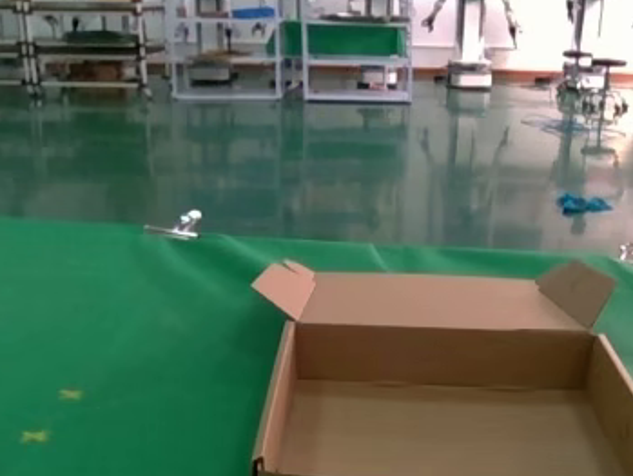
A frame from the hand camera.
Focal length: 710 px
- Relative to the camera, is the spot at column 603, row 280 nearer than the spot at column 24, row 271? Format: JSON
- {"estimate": true}
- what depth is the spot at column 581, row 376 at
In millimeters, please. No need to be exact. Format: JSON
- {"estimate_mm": 535}
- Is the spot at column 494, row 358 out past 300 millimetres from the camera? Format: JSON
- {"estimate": true}
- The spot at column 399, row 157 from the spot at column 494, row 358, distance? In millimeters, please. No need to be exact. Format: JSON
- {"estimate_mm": 3249}
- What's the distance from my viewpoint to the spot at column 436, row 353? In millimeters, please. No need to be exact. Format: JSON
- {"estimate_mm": 539}
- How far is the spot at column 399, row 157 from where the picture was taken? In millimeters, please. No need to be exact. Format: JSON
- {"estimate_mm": 3729}
